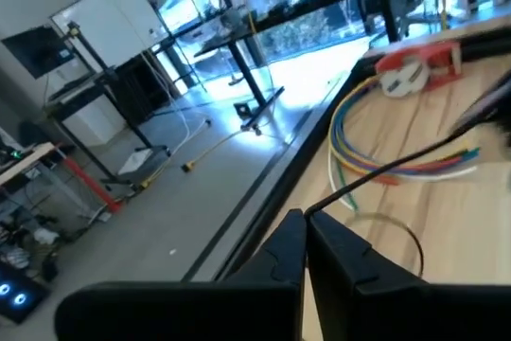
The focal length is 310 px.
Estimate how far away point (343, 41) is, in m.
3.402
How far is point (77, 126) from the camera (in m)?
3.892
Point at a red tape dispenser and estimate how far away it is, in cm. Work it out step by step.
Pixel: (423, 66)
Opposite edges: (415, 46), (425, 90)
Size in the image = √((425 - 415)² + (90 - 46)²) = 45 px
Real size ≈ 7.9 cm
Distance from the camera = focal length × real size / size in the image = 310 × 7.9 / 45 = 54.4 cm
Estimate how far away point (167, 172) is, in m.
2.954
